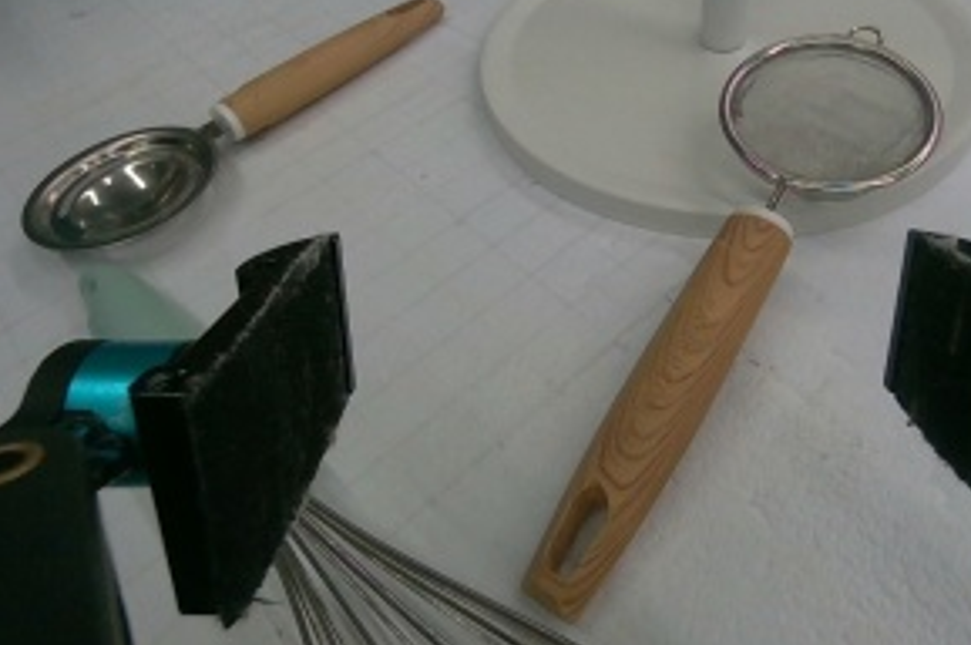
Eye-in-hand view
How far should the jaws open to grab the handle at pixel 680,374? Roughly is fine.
~2cm.
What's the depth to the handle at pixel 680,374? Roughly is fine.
~19cm.
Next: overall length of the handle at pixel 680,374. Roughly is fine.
~12cm.
